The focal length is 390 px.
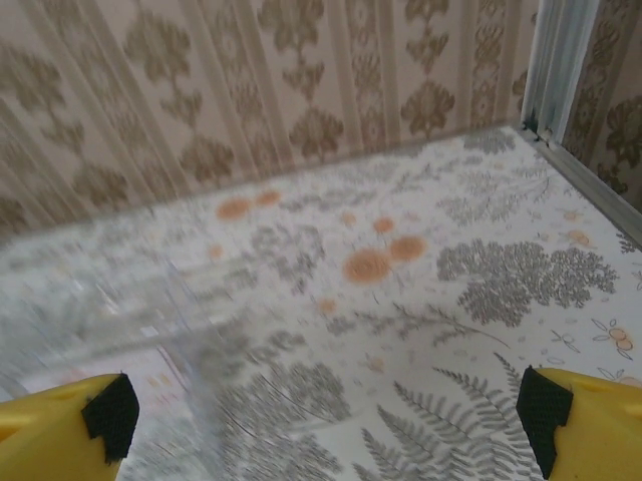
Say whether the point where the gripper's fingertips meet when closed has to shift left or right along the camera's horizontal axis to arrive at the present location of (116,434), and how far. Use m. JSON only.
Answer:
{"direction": "left", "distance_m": 0.047}

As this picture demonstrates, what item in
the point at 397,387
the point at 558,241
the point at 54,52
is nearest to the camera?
the point at 397,387

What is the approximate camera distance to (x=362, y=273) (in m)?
0.344

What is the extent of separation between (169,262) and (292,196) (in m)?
0.148

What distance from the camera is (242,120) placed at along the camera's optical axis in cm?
46.5

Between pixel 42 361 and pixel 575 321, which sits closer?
pixel 575 321

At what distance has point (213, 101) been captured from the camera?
445mm

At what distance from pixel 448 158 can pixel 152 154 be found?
353 mm

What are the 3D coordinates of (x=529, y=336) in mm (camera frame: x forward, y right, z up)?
(275, 145, -68)

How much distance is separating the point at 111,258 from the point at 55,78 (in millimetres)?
197

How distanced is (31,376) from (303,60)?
0.397 metres

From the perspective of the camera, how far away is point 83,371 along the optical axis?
1.048 ft

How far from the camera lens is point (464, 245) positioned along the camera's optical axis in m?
0.346

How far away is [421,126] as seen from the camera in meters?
0.502

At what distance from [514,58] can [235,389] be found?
467mm

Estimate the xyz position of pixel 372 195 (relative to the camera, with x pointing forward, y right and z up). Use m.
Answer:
(0.419, 0.052, 0.047)

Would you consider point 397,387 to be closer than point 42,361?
Yes

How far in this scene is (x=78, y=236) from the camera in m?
0.462

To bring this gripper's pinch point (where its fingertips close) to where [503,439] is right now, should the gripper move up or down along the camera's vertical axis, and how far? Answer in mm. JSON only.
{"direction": "down", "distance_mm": 83}

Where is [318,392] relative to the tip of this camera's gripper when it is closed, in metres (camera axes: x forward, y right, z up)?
(0.179, -0.005, -0.071)

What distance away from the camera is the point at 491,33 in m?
0.434

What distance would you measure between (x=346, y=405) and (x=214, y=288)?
0.168 m

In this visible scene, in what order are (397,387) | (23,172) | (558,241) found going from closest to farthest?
(397,387), (558,241), (23,172)

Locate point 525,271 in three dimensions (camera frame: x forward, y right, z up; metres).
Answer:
(0.315, 0.163, -0.025)

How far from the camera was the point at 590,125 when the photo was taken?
0.434 meters

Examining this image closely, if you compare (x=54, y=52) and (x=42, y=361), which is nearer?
(x=42, y=361)

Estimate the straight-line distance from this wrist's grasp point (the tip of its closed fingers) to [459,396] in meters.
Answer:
0.194
